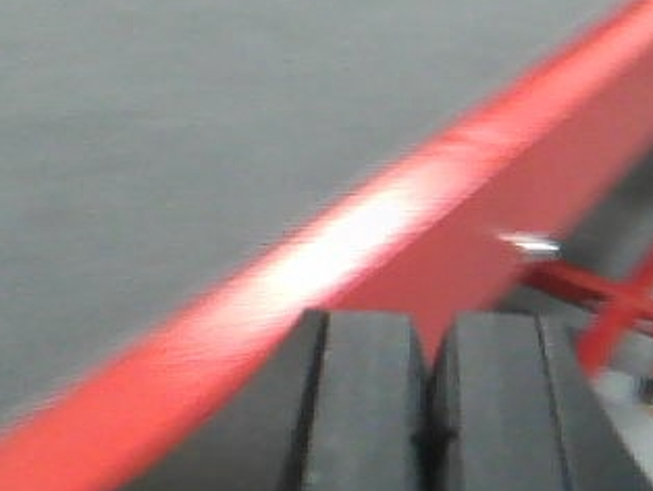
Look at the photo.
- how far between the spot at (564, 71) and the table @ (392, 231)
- 7.1 inches
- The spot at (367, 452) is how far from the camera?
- 3.8 inches
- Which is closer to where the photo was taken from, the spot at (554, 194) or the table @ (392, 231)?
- the table @ (392, 231)
